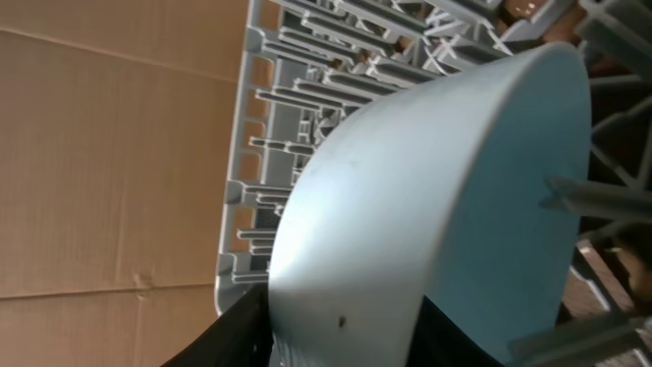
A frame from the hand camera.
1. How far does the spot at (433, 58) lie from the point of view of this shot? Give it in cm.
The spot at (433, 58) sits about 23.2 centimeters away.
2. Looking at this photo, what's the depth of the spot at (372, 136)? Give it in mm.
Roughly 90 millimeters.
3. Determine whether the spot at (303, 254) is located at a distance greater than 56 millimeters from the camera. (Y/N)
Y
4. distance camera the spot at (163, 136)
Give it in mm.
Approximately 552 millimeters.
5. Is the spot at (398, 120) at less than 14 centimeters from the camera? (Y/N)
Y
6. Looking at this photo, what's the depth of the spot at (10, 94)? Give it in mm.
Somewhere near 452 millimeters.
